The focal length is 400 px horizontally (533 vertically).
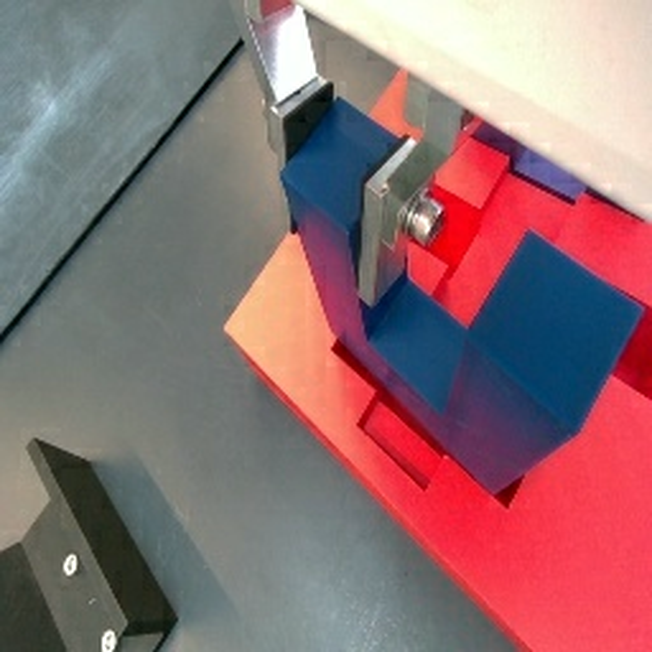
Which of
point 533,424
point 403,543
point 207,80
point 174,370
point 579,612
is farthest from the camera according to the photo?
point 207,80

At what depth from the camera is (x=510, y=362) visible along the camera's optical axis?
9.8cm

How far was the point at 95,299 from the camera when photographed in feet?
1.152

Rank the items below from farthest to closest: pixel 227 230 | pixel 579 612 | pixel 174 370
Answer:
pixel 227 230 → pixel 174 370 → pixel 579 612

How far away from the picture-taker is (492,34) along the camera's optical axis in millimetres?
61

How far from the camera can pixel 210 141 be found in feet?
1.269

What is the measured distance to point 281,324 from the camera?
234mm

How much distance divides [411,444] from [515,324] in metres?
0.111

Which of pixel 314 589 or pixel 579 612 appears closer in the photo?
pixel 579 612

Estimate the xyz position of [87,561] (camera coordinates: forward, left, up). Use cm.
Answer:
(21.7, 12.8, -9.8)

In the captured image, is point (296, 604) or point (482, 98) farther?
point (296, 604)

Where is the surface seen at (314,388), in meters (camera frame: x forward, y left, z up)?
(0.215, 0.002, -0.025)

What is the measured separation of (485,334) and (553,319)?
0.017m

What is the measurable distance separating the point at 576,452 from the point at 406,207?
0.133 meters

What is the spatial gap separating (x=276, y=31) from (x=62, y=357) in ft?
1.028

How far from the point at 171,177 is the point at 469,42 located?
0.366 metres

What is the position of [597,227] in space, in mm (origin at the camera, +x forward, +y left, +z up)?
(208, -147, 39)

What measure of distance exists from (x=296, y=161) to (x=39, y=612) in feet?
0.914

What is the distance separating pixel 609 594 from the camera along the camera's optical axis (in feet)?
0.509

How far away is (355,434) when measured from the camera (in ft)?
0.660

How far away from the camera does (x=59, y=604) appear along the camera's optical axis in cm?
25.7

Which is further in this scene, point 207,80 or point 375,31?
point 207,80

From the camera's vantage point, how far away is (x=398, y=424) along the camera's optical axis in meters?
0.207
